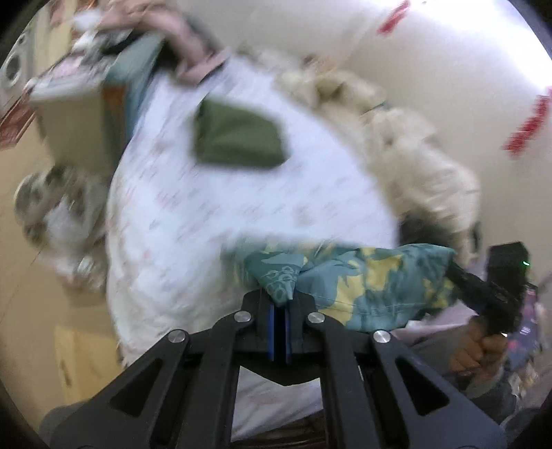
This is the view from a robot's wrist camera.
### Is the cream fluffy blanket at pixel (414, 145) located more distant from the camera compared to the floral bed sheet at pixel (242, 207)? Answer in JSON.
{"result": true}

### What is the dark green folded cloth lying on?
The floral bed sheet

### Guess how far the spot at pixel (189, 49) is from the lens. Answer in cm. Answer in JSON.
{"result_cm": 58.7}

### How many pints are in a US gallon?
8 pints

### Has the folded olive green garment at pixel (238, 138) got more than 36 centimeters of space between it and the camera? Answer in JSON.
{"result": true}

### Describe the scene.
A black gripper reaches over a bed with a pale floral sheet, close to a crumpled patterned cloth in teal and yellow. A dark green folded cloth lies further back, and fluffy cream bedding is bunched along the right side. Another black device shows at the right edge, near a person's hand, and a tan floor is visible on the left.

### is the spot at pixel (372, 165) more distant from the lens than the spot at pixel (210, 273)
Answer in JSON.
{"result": true}

